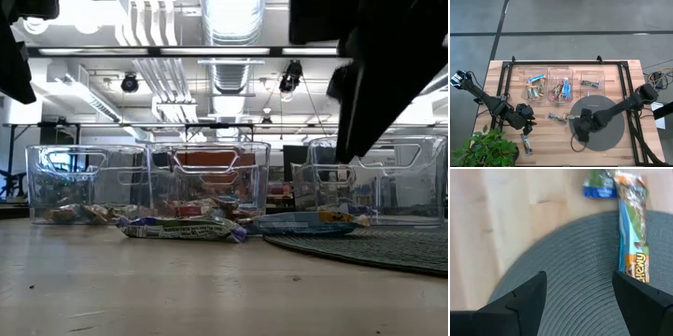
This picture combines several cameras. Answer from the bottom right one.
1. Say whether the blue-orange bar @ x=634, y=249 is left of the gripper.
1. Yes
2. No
2
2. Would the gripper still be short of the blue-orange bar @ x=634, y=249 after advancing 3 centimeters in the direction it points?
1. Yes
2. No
1
